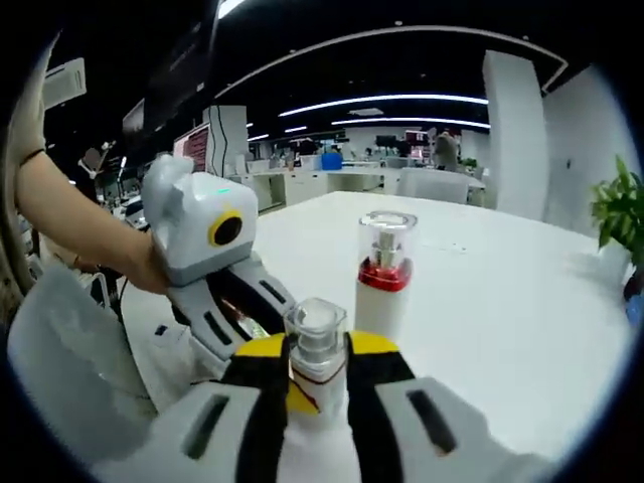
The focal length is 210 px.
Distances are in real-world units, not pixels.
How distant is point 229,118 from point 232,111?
237mm

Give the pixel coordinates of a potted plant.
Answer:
(619, 216)

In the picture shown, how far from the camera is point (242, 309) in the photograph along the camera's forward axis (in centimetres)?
16.5

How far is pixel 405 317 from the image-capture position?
0.264 meters

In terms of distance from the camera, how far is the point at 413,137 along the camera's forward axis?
4148 mm

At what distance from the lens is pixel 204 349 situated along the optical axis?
4.25 inches

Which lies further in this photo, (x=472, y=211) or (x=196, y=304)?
(x=472, y=211)

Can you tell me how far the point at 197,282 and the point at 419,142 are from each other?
16.792 feet

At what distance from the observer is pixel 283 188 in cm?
391.9

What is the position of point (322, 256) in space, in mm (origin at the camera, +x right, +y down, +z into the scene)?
(8, 36, 459)

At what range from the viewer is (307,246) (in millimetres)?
513

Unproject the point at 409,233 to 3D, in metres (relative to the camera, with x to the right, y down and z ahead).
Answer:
(0.062, -0.004, 0.136)

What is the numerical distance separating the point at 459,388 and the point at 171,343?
1.200 feet

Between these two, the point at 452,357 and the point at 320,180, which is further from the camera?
the point at 320,180

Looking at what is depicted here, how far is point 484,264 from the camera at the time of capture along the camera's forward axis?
1.171 feet

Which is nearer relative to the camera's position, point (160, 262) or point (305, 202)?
point (160, 262)

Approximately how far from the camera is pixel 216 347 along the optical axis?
0.361 ft

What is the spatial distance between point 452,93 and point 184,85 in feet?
15.604
